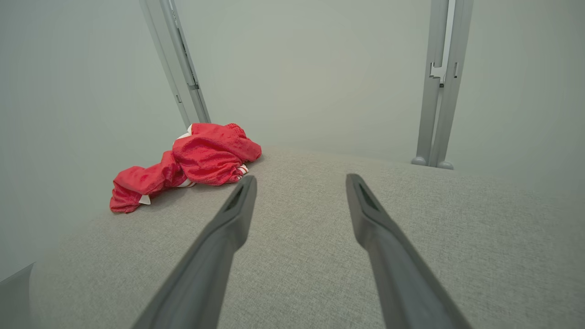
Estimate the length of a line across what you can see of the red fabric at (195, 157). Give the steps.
Actual span ≈ 26.1 cm
Edge pixels: (113, 181), (252, 141)
Span in pixels = sqrt((252 - 113)^2 + (181 - 141)^2) = 145 px
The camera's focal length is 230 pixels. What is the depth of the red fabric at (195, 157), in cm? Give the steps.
Depth = focal length * actual span / span in pixels = 230 * 26.1 / 145 = 41.4 cm
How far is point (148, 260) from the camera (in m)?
0.291
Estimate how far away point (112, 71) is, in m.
0.844
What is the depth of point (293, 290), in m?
0.219
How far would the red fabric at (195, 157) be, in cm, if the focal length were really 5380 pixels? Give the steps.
Depth = focal length * actual span / span in pixels = 5380 * 26.1 / 145 = 968.4 cm
